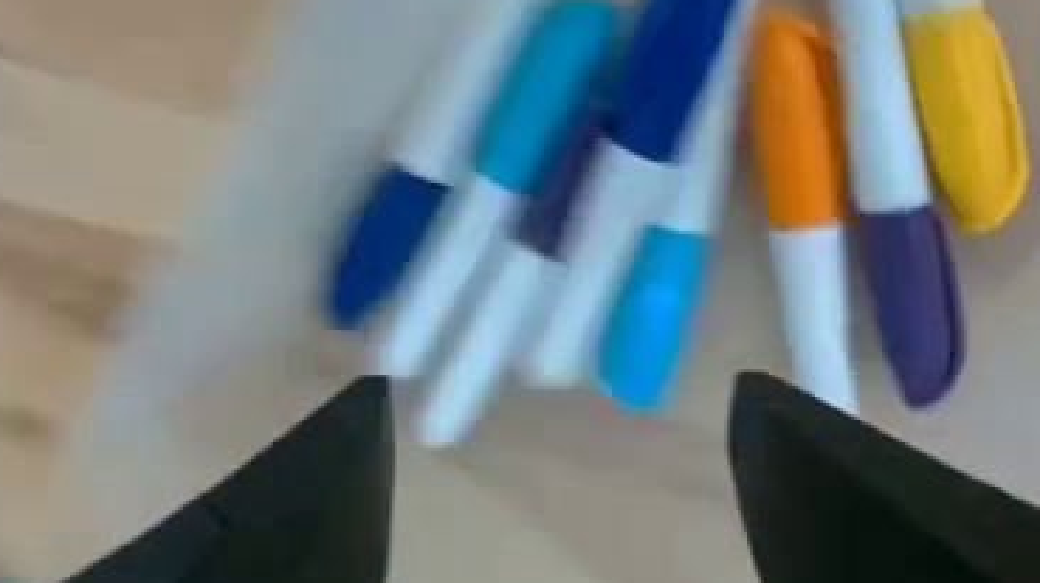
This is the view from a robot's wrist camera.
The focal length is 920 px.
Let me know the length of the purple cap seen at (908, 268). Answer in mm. 35
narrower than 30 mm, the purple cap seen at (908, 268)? Yes.
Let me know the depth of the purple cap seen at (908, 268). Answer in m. 0.159
